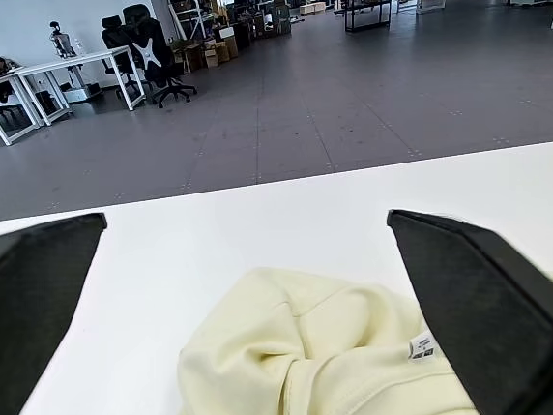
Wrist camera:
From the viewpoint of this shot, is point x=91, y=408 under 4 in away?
no

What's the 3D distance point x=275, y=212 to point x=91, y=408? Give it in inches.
10.9 in

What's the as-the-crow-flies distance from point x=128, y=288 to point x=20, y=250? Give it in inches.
12.0 in

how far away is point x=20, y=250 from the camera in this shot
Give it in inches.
2.4 in

